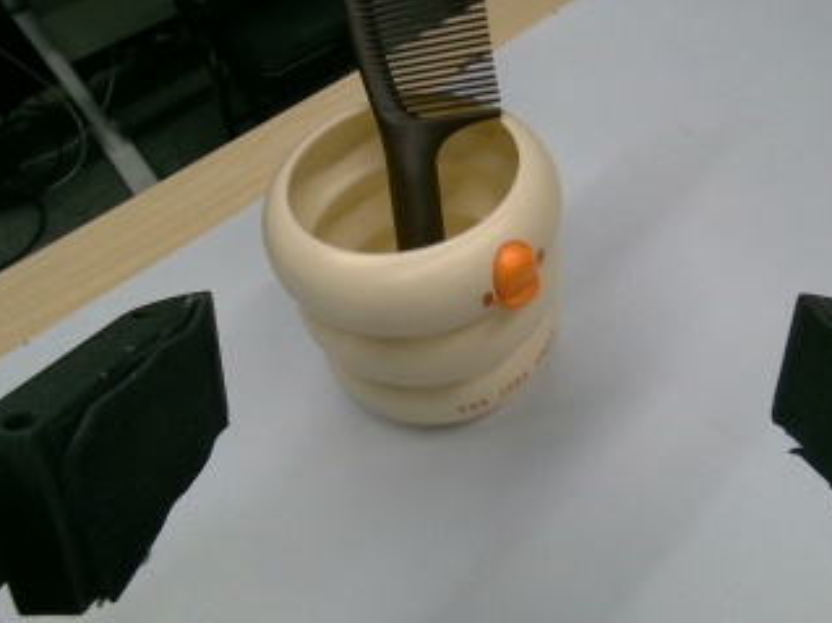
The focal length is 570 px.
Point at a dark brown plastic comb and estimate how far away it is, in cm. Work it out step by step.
Location: (423, 35)
Edge pixels: (380, 123), (498, 99)
Apparent size = sqrt((498 - 380)^2 + (123 - 99)^2) = 120 px
Actual size: about 4.2 cm
Depth = focal length * actual size / apparent size = 570 * 4.2 / 120 = 19.9 cm
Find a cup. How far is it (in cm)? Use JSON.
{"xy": [429, 316], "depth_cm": 17.2}
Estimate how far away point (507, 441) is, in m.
0.227
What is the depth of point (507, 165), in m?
0.209
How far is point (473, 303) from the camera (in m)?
0.170
